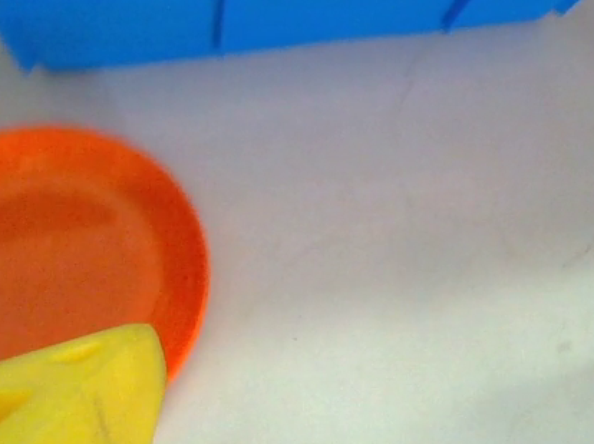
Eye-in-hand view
Robot, how far are your fingertips from the orange plate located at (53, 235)?
(A) 1.2in
(B) 4.6in
(C) 9.1in
(D) 2.3in
C
